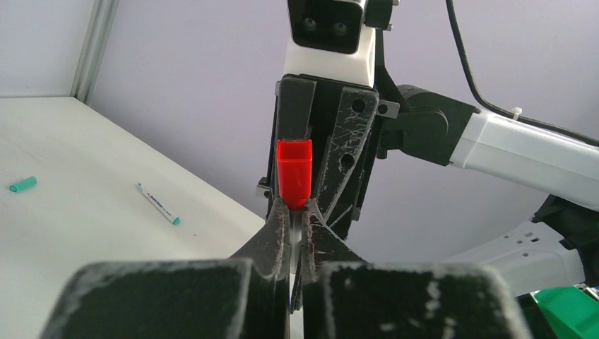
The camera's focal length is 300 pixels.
[request] How much jaw opening does the red cap at (294, 173) require (inches)? Digits only.
[reply] 0.5
[request] What is the true 3D distance from the teal cap at (22, 184) to the red cap at (294, 173) (inches)? Digits only.
[reply] 19.2
[request] Quick one: depth of the teal cap at (22, 184) (inches)? Digits only.
[reply] 16.4
[request] please estimate depth for the red cap at (294, 173)
Give it in inches. Digits only.
[reply] 4.5
